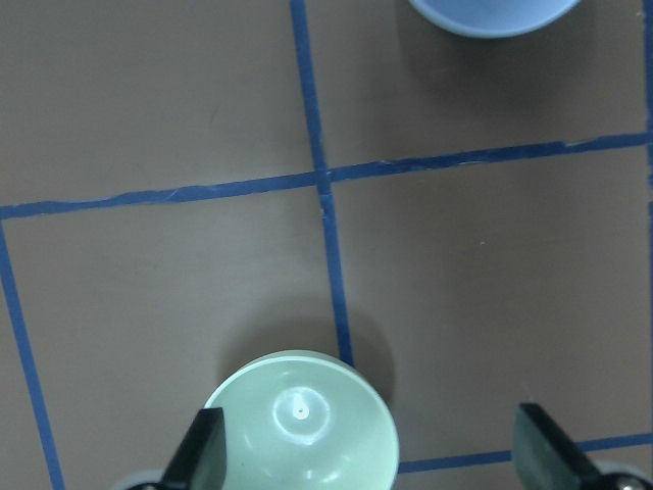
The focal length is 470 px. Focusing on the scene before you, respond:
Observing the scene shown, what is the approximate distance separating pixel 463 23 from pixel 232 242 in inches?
8.19

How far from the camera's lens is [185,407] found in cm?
36.7

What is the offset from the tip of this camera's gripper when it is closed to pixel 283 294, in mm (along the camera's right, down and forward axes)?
(-47, -22, 193)

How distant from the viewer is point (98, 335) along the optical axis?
0.357 meters

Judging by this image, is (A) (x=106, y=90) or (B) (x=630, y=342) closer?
(A) (x=106, y=90)

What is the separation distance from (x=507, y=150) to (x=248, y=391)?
0.252m

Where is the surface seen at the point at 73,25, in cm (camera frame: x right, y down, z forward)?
(-17.3, -15.0, 31.9)

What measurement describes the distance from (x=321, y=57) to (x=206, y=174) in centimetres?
11.4

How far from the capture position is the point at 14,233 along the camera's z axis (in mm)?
343

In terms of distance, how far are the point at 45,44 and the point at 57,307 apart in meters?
0.186

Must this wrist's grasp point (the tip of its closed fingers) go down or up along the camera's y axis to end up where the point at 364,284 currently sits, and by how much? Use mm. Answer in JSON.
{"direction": "up", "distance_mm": 30}

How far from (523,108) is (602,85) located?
57mm

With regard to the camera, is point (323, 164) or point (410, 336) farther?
point (410, 336)

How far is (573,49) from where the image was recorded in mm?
327

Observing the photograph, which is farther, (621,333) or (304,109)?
(621,333)

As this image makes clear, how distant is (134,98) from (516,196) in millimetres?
280

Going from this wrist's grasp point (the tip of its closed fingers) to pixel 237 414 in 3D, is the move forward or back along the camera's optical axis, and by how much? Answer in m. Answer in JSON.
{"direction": "forward", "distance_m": 0.176}

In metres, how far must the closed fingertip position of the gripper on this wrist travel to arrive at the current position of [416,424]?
0.235

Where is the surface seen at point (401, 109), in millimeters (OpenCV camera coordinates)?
(51, -96, 332)

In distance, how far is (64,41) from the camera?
0.321m

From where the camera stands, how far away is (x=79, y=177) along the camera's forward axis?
0.337m

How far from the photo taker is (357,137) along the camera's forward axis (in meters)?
0.335

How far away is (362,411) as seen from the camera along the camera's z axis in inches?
13.27

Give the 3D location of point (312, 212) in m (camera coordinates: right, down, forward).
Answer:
(-0.012, -0.025, 0.344)

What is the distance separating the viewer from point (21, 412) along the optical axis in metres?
0.366
